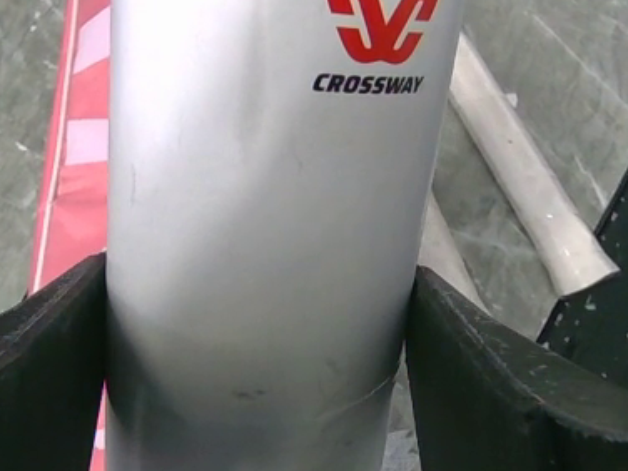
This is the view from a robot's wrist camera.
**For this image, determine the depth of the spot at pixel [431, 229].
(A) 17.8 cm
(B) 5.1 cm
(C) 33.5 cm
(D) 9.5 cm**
(C)

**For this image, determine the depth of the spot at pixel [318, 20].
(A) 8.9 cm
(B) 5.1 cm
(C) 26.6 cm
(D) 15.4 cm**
(A)

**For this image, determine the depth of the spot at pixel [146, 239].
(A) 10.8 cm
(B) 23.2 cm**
(A)

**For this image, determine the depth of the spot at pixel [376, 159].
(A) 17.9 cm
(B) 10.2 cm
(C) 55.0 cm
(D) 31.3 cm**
(B)

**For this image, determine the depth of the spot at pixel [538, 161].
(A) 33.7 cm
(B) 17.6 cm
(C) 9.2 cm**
(A)

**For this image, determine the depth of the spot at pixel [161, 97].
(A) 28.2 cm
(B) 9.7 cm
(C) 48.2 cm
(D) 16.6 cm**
(B)

